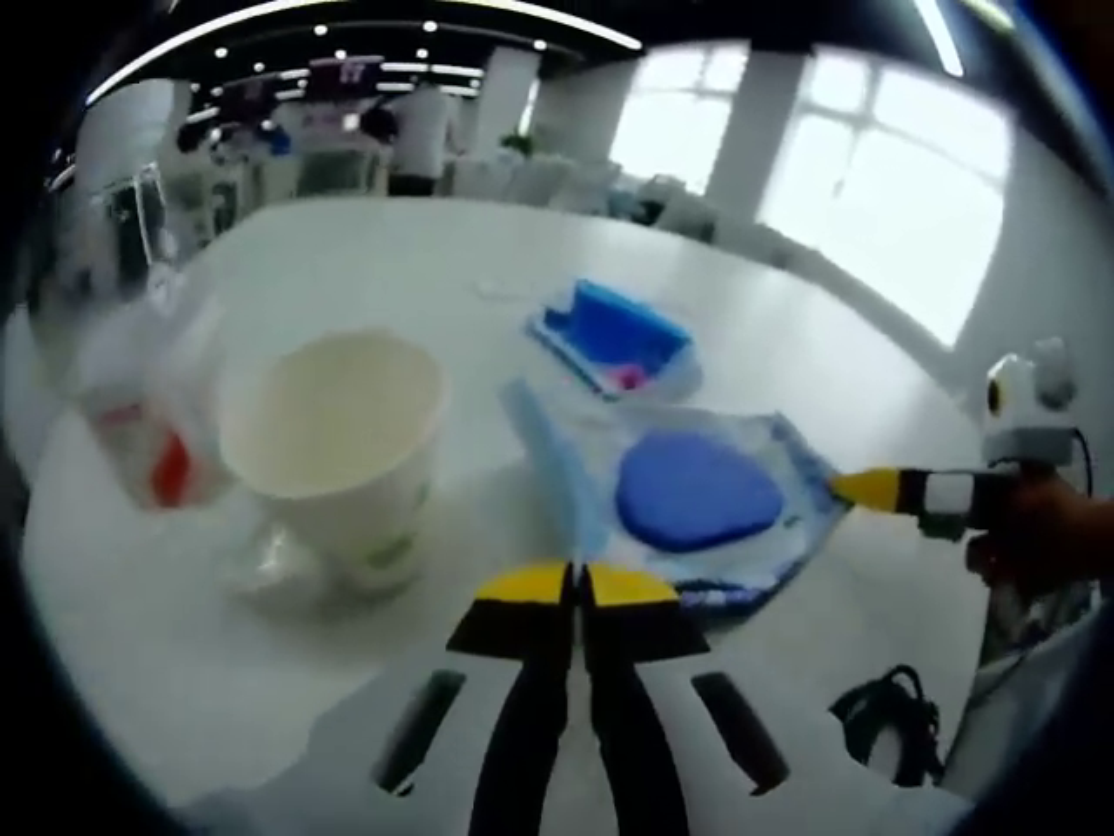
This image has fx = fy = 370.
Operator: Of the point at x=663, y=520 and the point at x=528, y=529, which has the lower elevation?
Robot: the point at x=528, y=529
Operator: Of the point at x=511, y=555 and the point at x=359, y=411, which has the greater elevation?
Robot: the point at x=359, y=411
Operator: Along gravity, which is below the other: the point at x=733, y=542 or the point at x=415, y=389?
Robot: the point at x=733, y=542
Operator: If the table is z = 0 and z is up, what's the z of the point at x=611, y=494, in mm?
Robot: ~30 millimetres
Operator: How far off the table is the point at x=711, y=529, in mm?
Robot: ~35 millimetres
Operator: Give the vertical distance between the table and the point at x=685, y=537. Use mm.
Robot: ~34 millimetres
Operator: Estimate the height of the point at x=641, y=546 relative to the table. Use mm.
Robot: ~28 millimetres
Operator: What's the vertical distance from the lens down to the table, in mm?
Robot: ~150 millimetres
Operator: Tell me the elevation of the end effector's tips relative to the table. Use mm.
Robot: ~36 millimetres
